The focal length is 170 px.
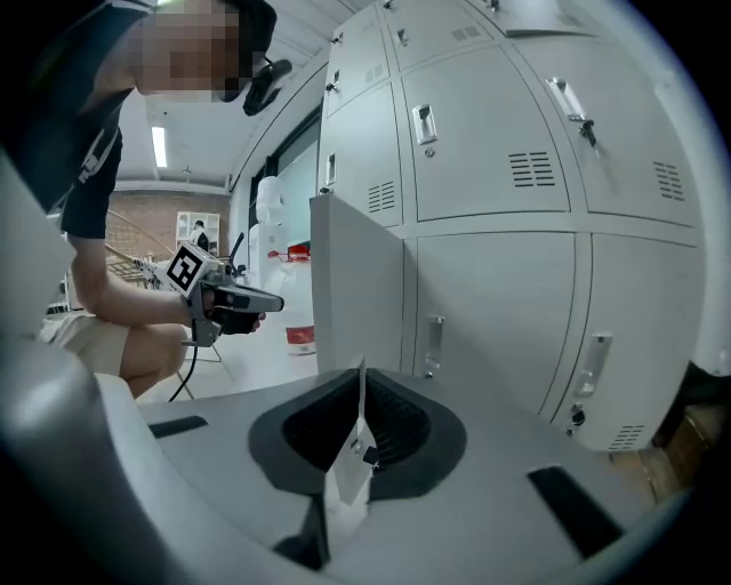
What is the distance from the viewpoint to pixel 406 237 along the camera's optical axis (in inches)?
13.07

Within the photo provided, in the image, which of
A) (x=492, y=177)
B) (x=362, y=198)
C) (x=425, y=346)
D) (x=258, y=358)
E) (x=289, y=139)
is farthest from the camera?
(x=289, y=139)

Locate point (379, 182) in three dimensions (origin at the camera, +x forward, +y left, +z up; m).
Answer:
(0.355, -0.034, 0.243)

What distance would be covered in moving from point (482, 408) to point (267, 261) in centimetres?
162.2

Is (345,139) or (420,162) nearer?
(420,162)

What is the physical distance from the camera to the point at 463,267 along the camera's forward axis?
0.270m

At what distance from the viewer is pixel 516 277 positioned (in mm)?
216

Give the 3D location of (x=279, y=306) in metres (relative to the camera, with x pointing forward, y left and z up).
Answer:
(0.265, 0.139, -0.028)

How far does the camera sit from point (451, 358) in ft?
0.959

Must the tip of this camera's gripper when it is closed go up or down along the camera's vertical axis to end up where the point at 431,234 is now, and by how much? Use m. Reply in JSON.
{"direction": "up", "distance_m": 0.154}

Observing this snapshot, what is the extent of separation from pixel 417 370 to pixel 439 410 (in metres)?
0.315

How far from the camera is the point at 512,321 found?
0.736 feet

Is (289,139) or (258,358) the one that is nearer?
(258,358)

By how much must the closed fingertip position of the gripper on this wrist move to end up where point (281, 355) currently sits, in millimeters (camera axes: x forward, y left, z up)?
(465, 295, -189)

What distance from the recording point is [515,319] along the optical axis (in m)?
0.220

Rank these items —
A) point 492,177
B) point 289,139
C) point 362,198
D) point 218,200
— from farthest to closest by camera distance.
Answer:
1. point 218,200
2. point 289,139
3. point 362,198
4. point 492,177

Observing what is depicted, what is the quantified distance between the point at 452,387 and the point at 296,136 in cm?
330.6

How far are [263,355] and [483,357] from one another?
89.7 centimetres

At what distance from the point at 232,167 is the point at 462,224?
5.026 m

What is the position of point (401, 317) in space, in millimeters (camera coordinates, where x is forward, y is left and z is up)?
(342, -74, -56)

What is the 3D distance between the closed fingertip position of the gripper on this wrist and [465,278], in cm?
25.1

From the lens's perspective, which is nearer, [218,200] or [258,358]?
[258,358]

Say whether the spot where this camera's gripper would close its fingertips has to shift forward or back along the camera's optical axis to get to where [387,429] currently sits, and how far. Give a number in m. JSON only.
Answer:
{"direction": "back", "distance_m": 0.028}

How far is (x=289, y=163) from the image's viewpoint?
86.96 inches

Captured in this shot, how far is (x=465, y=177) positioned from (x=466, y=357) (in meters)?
0.318

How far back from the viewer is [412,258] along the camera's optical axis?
32.8cm

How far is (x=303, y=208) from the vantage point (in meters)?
1.919
